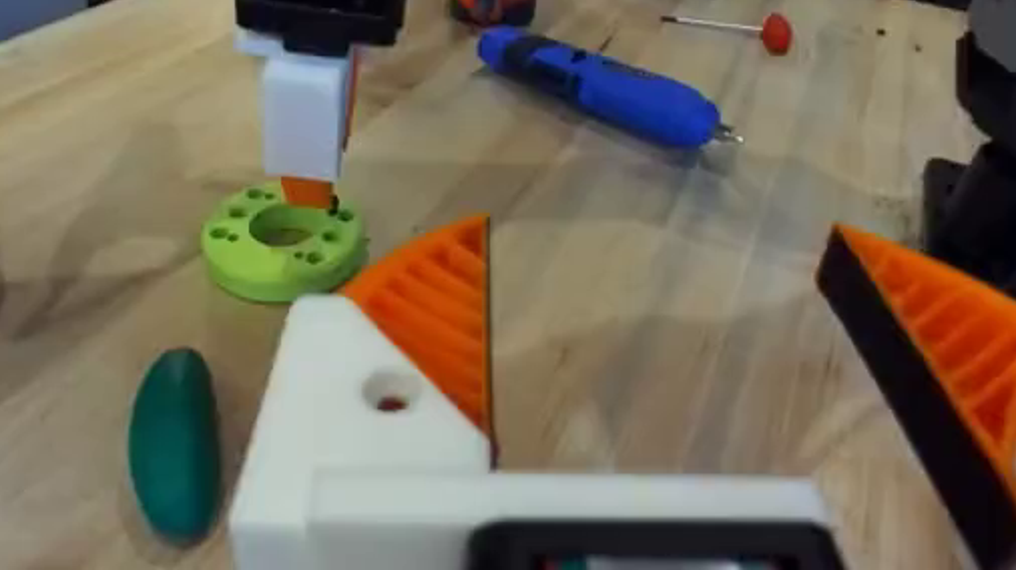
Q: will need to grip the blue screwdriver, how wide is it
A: 45 mm.
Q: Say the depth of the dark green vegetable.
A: 288 mm.
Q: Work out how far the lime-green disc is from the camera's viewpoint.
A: 425 mm.
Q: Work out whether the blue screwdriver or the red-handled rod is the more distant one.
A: The red-handled rod.
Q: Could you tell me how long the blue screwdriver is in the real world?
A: 220 mm.
